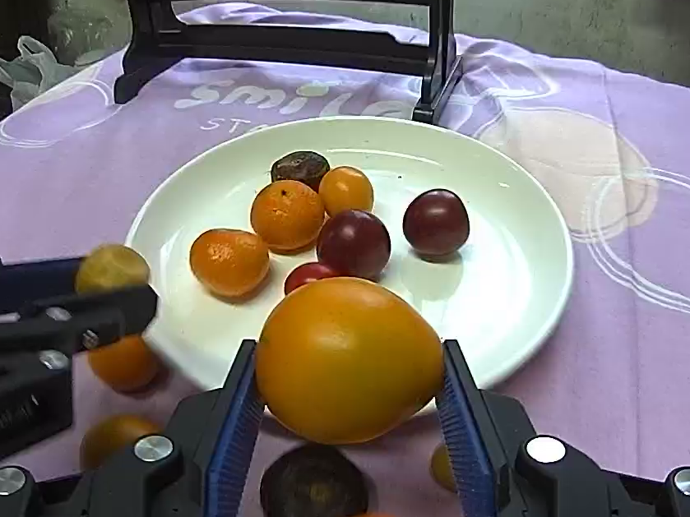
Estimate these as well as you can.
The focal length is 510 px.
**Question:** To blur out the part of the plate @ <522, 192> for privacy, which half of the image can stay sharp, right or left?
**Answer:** Left

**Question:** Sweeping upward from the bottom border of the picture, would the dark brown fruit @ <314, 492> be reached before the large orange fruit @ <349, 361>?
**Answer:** Yes

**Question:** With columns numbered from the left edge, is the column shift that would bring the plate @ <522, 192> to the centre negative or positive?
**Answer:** Negative

